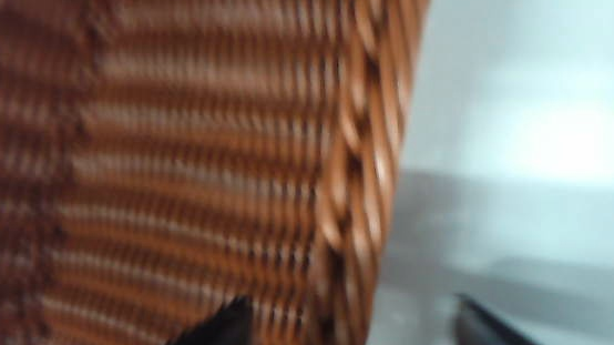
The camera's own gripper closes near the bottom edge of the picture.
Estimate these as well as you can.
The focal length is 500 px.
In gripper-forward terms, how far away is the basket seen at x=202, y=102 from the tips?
10.0 cm

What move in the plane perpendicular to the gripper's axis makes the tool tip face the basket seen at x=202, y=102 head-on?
Left: 6.2 cm / up: 4.0 cm

